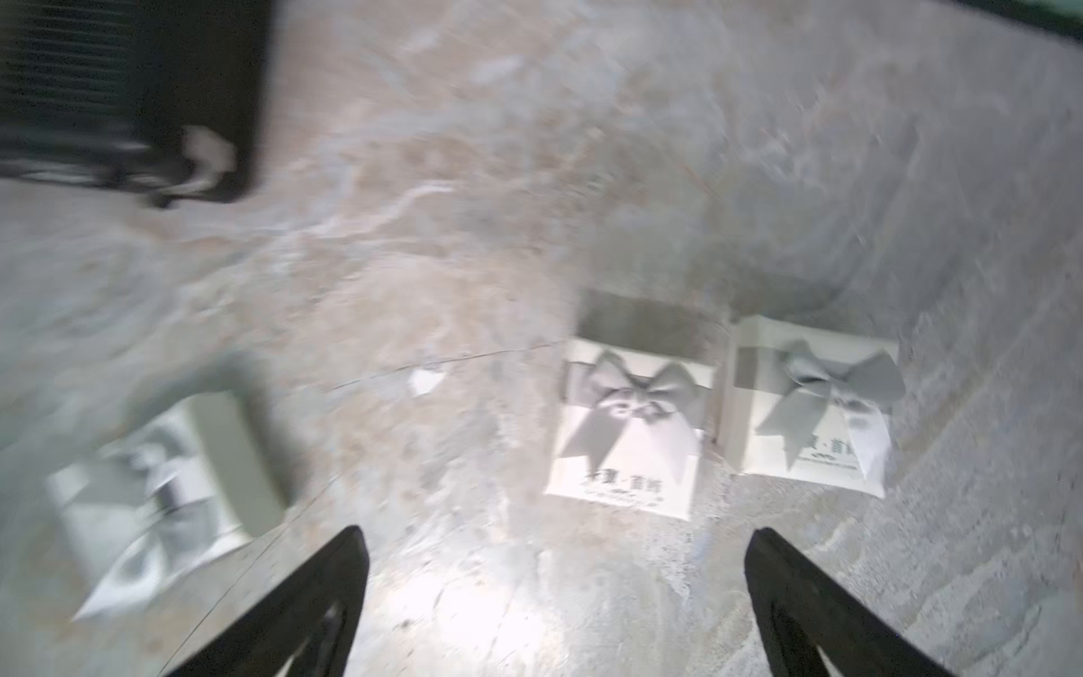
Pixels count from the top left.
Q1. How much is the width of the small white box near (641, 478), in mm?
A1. Just about 71 mm.

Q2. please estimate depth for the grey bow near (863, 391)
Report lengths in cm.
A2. Looks like 18.8 cm.

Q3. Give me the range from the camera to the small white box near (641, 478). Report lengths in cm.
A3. Maybe 18.6 cm.

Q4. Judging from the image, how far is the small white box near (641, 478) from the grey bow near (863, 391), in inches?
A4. They're about 4.6 in apart.

